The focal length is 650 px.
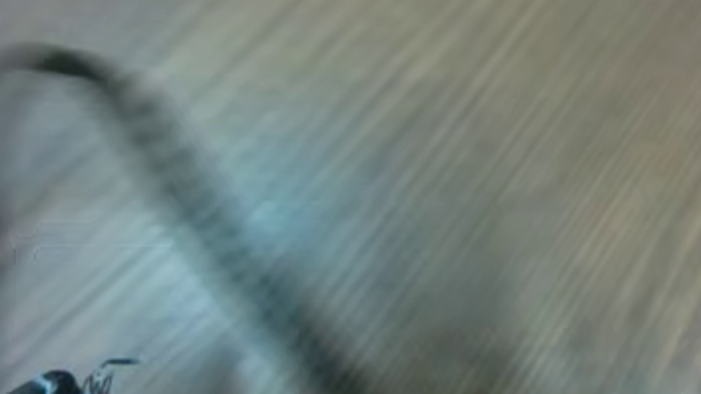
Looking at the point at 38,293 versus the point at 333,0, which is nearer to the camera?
the point at 38,293

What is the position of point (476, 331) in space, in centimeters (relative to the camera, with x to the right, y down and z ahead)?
(4.0, 4.2, 20.2)

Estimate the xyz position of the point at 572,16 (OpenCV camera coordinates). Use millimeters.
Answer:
(80, -65, 223)

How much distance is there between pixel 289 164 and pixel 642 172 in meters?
0.119

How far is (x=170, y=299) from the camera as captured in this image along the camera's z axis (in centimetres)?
20.3

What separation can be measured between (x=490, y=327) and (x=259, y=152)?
0.092 metres

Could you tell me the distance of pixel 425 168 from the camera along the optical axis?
212mm

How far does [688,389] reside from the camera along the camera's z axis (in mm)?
199

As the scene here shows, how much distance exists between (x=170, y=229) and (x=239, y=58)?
0.060 metres

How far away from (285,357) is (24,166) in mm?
100

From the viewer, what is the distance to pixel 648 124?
21.6 cm

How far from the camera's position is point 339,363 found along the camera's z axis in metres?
0.199

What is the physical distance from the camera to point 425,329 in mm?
202

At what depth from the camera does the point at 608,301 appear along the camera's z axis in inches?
8.03

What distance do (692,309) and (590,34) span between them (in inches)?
3.98

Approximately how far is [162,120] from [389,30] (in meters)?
0.080

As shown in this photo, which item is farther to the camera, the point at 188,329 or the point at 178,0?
the point at 178,0

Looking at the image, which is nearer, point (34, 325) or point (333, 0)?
point (34, 325)

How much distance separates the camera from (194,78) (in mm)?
216

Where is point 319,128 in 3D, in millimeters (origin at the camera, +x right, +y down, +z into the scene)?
(-10, -23, 214)

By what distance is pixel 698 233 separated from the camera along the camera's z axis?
0.209 meters
